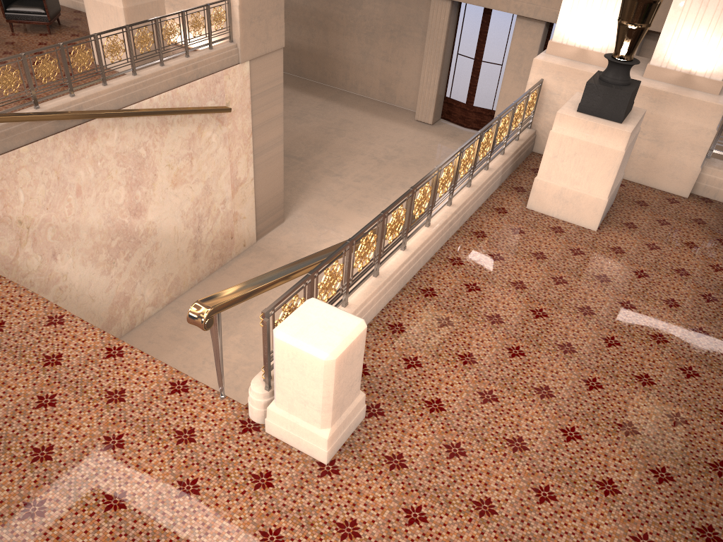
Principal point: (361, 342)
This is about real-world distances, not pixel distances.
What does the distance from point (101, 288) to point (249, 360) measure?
2093mm

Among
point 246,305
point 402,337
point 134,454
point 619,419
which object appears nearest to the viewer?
point 134,454

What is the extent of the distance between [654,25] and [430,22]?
4.59 m

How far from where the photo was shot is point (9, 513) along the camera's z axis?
323 cm

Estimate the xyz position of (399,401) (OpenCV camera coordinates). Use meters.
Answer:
(0.25, 0.39, 4.04)

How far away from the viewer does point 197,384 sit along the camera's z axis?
4006mm

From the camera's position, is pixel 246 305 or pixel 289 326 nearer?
pixel 289 326

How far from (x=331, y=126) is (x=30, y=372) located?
11.8m

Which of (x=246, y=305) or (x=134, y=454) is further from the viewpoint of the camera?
(x=246, y=305)

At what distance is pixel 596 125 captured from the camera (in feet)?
17.7

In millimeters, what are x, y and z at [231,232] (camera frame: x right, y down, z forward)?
(-2070, -1746, 9886)

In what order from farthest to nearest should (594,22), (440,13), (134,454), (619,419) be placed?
(440,13) > (594,22) > (619,419) > (134,454)

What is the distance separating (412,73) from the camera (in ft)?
49.4

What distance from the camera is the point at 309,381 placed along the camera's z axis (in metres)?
3.29

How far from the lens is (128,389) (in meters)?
3.93

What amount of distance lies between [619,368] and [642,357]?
25 centimetres

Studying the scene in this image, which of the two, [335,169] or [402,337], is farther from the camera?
[335,169]

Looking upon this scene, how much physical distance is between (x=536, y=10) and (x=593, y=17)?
691 centimetres

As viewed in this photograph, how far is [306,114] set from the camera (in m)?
14.9

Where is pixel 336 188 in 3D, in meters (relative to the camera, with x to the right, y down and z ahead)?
(-0.49, -3.03, 12.27)

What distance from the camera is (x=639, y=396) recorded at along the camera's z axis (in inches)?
168

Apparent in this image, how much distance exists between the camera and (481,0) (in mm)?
12758

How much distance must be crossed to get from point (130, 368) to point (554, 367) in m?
2.90
